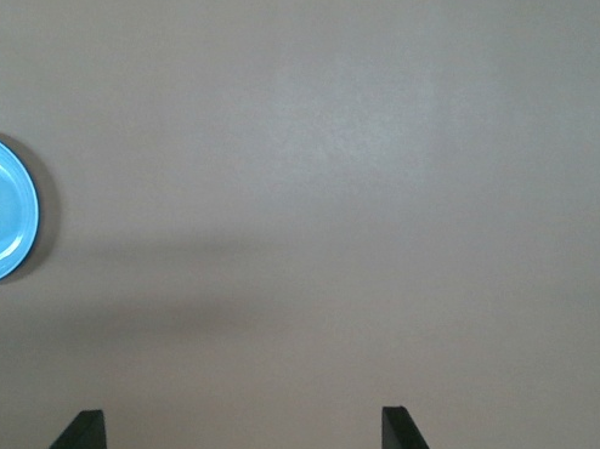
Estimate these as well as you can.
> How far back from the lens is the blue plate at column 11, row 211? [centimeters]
56.7 centimetres
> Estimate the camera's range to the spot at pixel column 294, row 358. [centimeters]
61.8 centimetres
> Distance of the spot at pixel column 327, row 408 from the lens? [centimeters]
62.7 centimetres
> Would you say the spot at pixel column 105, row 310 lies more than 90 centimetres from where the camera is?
no
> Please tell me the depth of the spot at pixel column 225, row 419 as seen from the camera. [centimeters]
62.0 centimetres
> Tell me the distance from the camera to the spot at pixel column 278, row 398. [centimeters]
62.2 centimetres
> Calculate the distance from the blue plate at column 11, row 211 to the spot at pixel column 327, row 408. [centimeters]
48.1 centimetres
